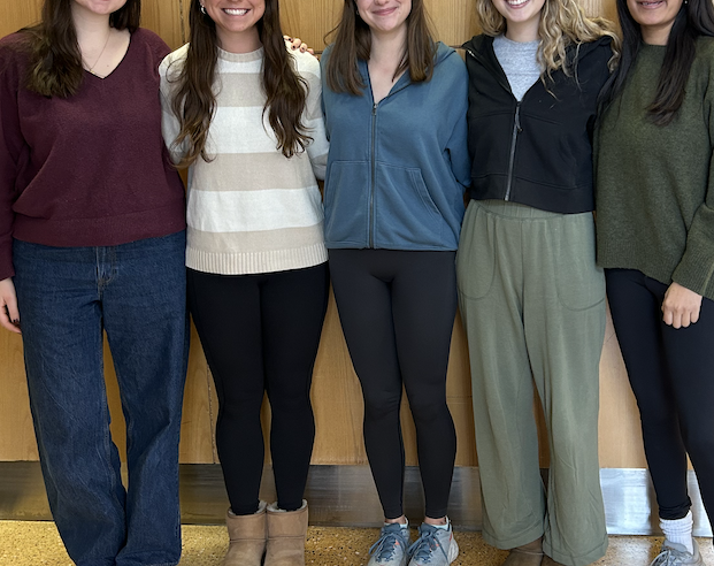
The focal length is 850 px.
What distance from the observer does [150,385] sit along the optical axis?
229 centimetres

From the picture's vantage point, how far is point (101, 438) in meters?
2.29

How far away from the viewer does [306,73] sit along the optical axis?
2173 mm

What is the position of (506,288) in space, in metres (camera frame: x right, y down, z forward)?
(0.37, 0.01, 2.07)

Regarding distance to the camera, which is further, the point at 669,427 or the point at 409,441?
the point at 409,441

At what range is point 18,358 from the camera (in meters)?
2.71

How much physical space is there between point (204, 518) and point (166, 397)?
629 mm

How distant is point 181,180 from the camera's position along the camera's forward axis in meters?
2.28

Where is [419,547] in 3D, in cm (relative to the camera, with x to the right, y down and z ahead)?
(17, 72, 232)

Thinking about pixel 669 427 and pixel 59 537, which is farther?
pixel 59 537

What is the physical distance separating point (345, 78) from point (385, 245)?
1.39 feet

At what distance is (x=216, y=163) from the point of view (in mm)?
2146

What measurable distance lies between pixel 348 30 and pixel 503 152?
1.62ft

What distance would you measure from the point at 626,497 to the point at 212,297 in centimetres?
134

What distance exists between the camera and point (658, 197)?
1.91m

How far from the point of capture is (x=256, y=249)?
2.14 meters

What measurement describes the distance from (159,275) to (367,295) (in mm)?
536

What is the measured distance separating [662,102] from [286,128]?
0.89m

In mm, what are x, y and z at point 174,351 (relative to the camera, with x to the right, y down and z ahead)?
(-480, 179, 2260)

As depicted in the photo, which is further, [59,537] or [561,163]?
[59,537]

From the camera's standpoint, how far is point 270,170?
215 centimetres
